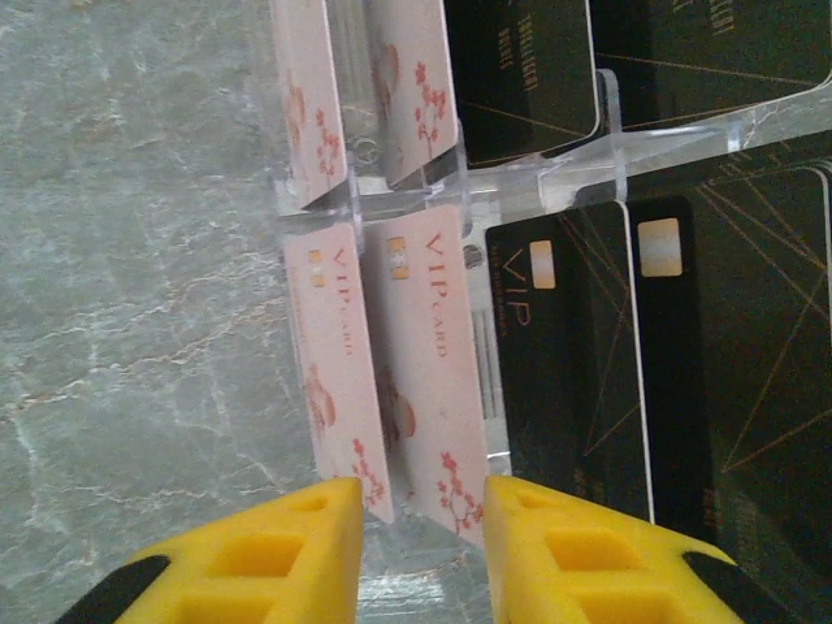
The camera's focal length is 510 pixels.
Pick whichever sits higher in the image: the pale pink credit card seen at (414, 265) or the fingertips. the pale pink credit card seen at (414, 265)
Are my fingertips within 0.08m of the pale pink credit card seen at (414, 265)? yes
